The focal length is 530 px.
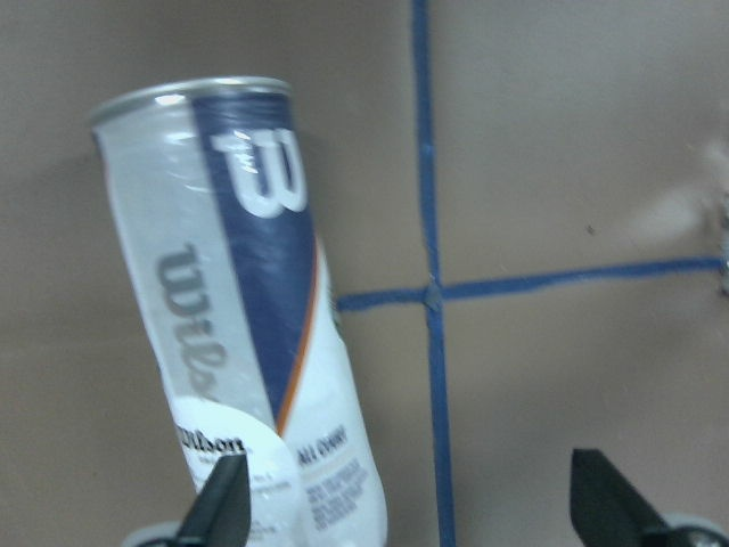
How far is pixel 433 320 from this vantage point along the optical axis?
0.29 metres

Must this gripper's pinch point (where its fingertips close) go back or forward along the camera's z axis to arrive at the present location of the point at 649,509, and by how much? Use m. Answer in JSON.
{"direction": "back", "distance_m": 0.046}

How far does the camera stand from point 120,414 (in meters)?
0.24

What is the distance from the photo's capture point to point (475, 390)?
0.980ft

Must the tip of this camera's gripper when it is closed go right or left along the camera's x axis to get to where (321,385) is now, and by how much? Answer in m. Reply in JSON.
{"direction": "left", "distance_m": 0.029}

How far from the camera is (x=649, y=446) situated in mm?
344

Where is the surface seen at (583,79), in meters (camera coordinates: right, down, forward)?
(0.124, -0.112, 0.307)

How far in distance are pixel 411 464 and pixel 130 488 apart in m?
0.14

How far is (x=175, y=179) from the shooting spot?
17.3cm

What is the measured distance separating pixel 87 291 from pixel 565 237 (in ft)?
0.83

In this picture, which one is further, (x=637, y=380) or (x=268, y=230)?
(x=637, y=380)

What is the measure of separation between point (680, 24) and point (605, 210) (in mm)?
128

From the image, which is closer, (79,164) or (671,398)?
(79,164)

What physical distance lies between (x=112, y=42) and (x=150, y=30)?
0.02 m

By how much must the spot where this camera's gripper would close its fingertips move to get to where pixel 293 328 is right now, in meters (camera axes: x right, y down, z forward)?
(-0.039, -0.039, 0.031)

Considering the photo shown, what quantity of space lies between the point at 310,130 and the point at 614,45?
0.19m

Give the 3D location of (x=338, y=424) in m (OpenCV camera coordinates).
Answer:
(-0.012, 0.059, 0.201)

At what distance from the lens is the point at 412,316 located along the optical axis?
0.28m

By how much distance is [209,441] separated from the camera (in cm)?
18.9

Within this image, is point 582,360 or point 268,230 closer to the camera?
point 268,230

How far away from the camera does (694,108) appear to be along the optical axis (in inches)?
13.21

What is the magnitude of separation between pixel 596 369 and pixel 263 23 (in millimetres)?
272

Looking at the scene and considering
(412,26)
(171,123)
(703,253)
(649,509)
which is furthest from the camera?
(703,253)

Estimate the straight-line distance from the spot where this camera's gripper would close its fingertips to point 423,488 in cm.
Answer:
14.7

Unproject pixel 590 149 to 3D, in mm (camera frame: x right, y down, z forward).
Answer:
(130, -71, 312)

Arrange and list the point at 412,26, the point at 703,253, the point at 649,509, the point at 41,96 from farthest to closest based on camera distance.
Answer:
the point at 703,253
the point at 412,26
the point at 41,96
the point at 649,509

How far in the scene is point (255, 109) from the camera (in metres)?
0.18
